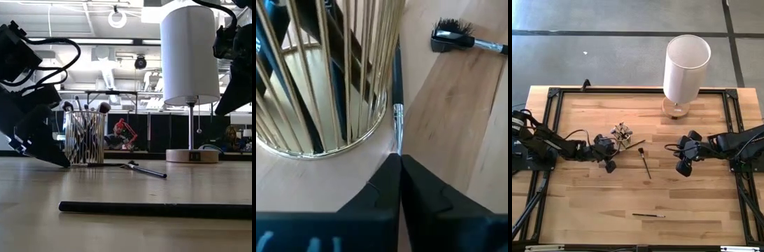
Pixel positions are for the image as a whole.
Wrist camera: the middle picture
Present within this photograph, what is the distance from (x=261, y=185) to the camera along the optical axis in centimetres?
9.7

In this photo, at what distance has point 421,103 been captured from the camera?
125 millimetres

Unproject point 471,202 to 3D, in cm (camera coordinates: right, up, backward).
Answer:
(2.5, -2.2, -6.3)

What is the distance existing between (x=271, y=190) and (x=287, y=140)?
0.022 metres

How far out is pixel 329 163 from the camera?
104 mm

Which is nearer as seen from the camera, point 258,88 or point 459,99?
point 258,88

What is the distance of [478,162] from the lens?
0.111 meters

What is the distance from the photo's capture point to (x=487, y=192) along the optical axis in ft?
0.341

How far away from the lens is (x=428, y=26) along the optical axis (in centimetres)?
15.6

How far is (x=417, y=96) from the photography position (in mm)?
127

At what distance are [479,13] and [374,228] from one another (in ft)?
0.599

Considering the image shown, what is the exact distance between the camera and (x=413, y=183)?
3.05 inches

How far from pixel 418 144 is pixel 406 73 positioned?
0.148ft

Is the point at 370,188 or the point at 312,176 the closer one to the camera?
the point at 370,188

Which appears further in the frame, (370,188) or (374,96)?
(374,96)

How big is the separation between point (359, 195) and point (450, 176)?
56 mm

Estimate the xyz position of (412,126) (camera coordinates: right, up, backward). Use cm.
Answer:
(1.6, 0.0, -11.7)
